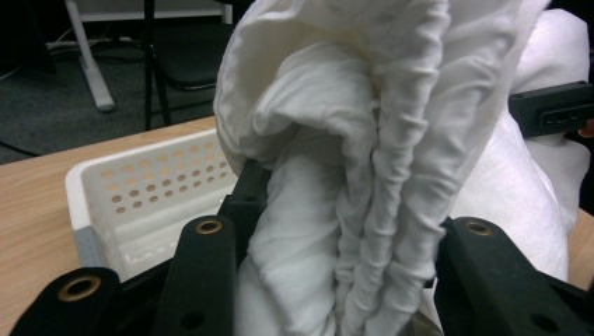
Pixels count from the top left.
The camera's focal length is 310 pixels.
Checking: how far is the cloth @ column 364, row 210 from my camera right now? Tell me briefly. Its depth is about 68 mm.
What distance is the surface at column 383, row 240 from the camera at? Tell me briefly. The depth is 65 mm.
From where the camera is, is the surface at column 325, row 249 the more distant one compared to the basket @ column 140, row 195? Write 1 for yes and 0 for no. 0
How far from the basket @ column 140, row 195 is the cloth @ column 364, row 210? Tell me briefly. About 274 mm, straight-line.
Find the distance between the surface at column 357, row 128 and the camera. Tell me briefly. Somewhere near 65 mm.
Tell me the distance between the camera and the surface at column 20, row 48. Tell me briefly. Its depth is about 1291 mm.
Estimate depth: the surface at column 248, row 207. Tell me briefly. Depth: 79 mm.
